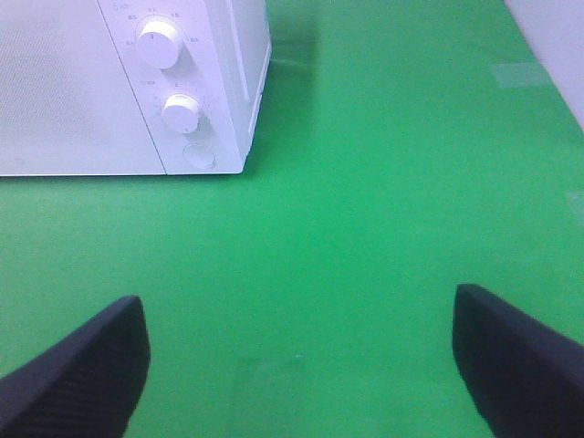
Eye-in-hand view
From the tips of the fingers, how far forward along the approach axis is the timer knob @ (159,43)? Reply in plain English.
12.5 in.
What is the up/down distance the TCP must travel in the tool frame to align with the microwave @ (130,87)? Reply in plain English.
Should be 0.7 in up.
Could you tell me the side and height adjustment to line the gripper up with the timer knob @ (159,43)? Reply in plain English.
4.3 in left and 2.4 in up should do it.
Tell me which way, left or right, the TCP should go for the microwave @ (130,87). Reply in plain English.
Looks like left.
From the tips of the fingers, how far forward along the approach axis is the microwave @ (130,87)? Reply in plain English.
14.2 in forward.
